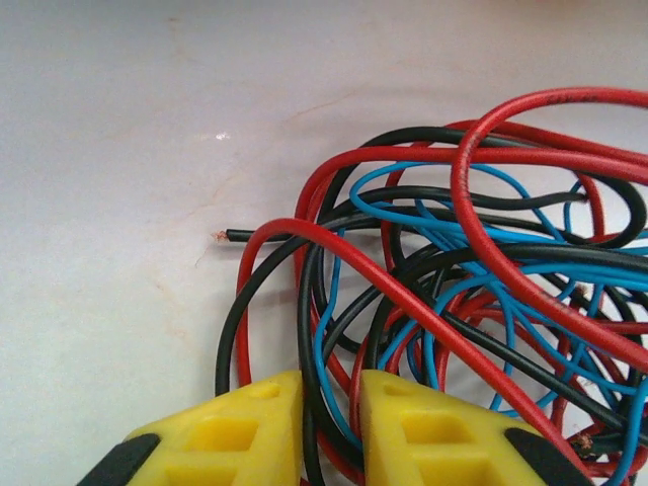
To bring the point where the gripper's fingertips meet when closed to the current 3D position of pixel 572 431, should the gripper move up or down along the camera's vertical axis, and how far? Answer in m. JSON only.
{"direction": "down", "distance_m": 0.030}

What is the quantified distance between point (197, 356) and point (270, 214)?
0.043 m

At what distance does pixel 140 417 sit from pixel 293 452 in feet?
0.130

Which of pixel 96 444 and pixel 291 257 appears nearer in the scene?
pixel 96 444

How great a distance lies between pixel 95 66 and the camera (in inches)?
4.11

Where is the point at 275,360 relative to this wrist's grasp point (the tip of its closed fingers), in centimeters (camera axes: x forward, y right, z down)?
(1.1, -1.4, -0.4)

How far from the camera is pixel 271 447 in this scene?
61 mm

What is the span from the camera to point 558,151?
0.071m

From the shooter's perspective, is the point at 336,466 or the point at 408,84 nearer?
the point at 336,466

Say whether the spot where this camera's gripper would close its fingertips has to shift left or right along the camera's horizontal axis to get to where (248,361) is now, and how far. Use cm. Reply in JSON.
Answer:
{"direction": "left", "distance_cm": 2.1}

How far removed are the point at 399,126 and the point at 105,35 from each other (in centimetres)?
9.3

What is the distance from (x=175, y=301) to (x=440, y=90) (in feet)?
0.400

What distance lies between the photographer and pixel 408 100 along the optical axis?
0.145 m

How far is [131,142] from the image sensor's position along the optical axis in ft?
0.339

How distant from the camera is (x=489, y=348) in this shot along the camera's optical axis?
0.096 metres

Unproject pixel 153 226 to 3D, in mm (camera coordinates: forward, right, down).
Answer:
(101, -44, -4)

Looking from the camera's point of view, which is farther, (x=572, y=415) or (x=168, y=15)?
(x=572, y=415)

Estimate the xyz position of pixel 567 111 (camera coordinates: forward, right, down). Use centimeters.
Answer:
(18.1, 11.1, -6.0)

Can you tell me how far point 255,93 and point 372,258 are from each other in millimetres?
62

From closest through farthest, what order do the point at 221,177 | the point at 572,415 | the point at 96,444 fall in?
the point at 96,444
the point at 221,177
the point at 572,415

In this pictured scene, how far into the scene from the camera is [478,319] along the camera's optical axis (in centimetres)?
11.9

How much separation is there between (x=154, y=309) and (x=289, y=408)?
0.045 m

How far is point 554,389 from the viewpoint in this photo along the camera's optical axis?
9.3 centimetres

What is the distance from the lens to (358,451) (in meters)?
0.090

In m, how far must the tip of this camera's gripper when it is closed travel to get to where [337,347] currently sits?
0.018

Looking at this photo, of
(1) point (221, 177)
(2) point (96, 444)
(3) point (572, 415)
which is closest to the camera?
(2) point (96, 444)

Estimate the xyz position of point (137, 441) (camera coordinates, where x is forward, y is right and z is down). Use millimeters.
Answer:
(62, -29, 31)
